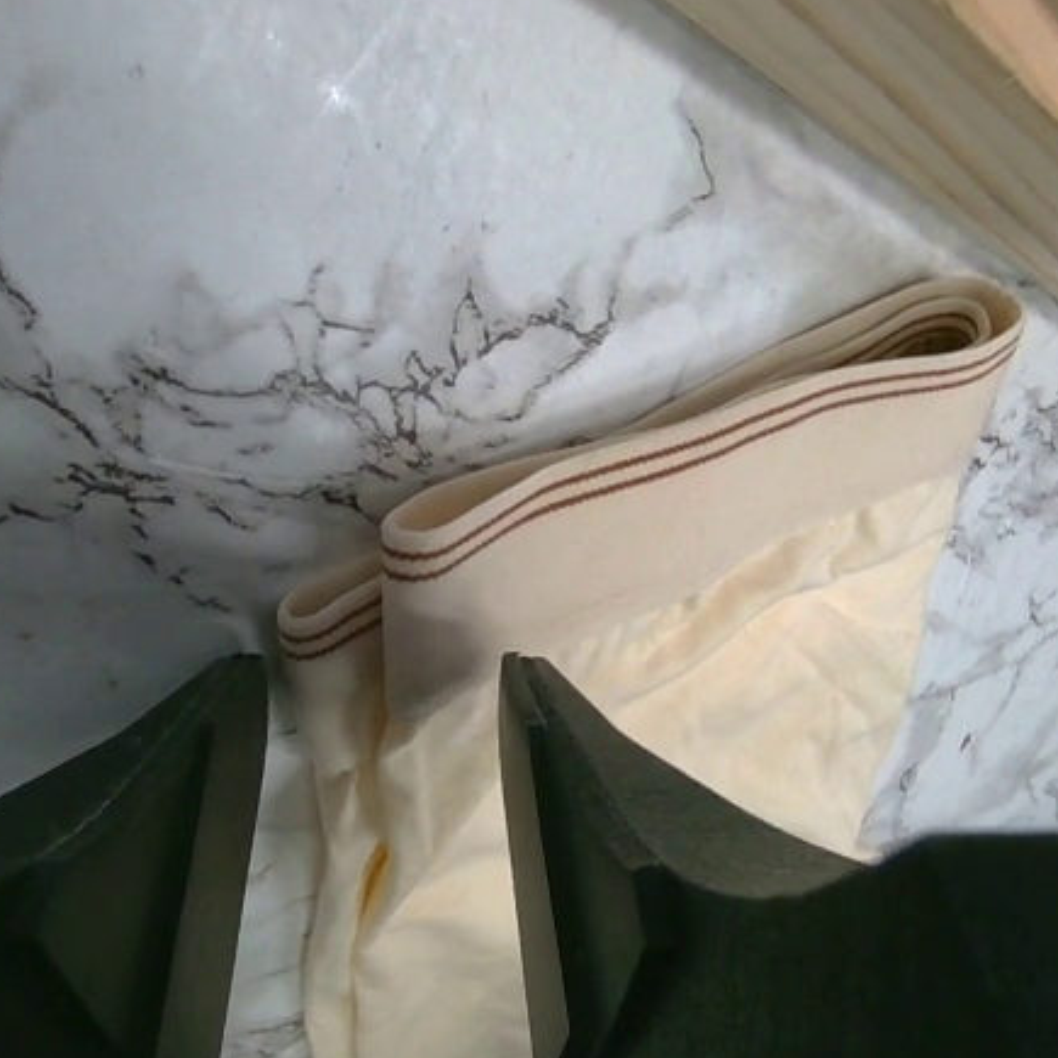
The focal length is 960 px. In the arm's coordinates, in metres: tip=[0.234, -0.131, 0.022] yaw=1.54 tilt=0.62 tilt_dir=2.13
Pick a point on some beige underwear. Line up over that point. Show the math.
Beige underwear: pixel (718, 567)
Where the gripper would land: (366, 663)
Gap right in the image ≈ 0.073 m
Gap up in the image ≈ -0.003 m
Image right, in the arm's axes = (cos(yaw), sin(yaw)) = (cos(1.54), sin(1.54)) = (0.031, 1.000)
Image up, in the arm's axes = (-sin(yaw), cos(yaw)) = (-1.000, 0.031)
Move = gap right · image right + gap up · image up = 0.073 · (0.031, 1.000) + (-0.003) · (-1.000, 0.031) = (0.005, 0.073) m
Goal = tip + move = (0.234, -0.131) + (0.005, 0.073) = (0.239, -0.058) m
Length of the move = √(0.005² + 0.073²) = 0.073 m
Lined up before the move (within 0.02 m)? 0.073 ≥ 0.02, so no
